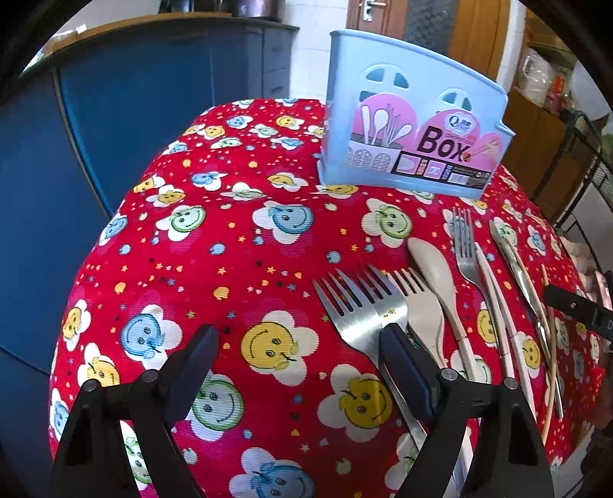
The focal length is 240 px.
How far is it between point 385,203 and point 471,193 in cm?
12.3

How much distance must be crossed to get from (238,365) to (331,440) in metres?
0.06

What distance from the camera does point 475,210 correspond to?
183mm

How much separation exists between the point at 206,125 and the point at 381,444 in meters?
0.41

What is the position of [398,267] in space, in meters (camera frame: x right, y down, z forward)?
(0.065, 0.004, 0.150)

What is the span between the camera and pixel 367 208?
16.4 cm

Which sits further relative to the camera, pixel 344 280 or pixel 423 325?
pixel 344 280

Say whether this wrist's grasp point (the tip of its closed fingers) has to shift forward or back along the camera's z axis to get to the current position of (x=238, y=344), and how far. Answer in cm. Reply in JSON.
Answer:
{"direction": "back", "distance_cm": 1.8}

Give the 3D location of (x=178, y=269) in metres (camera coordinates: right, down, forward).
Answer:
(-0.078, 0.005, 0.135)

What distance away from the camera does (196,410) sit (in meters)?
0.09

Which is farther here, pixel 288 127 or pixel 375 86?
pixel 288 127

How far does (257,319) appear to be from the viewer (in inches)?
4.79

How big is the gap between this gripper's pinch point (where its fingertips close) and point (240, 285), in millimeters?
41

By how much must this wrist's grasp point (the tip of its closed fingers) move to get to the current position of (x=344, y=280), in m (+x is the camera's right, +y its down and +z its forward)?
(0.026, -0.024, 0.012)

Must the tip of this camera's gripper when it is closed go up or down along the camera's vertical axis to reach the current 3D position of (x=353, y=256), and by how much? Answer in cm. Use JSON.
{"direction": "up", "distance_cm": 3.9}

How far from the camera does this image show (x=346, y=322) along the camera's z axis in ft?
0.40

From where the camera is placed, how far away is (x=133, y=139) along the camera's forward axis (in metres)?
0.37

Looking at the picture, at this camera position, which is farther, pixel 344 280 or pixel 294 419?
pixel 344 280

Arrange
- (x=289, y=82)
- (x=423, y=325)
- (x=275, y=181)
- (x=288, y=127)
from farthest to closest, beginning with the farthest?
(x=289, y=82)
(x=288, y=127)
(x=275, y=181)
(x=423, y=325)

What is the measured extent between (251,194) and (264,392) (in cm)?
15.3

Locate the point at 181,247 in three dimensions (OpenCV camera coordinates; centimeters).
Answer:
(-7.9, -1.0, 14.2)

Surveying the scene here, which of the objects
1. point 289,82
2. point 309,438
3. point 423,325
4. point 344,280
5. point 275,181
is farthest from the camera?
point 289,82

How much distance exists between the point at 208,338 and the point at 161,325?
0.04 meters

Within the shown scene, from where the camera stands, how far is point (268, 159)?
23.3cm

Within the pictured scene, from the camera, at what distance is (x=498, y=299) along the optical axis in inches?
5.26

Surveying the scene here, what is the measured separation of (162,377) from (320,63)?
147.4cm

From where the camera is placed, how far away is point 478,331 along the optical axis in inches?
4.73
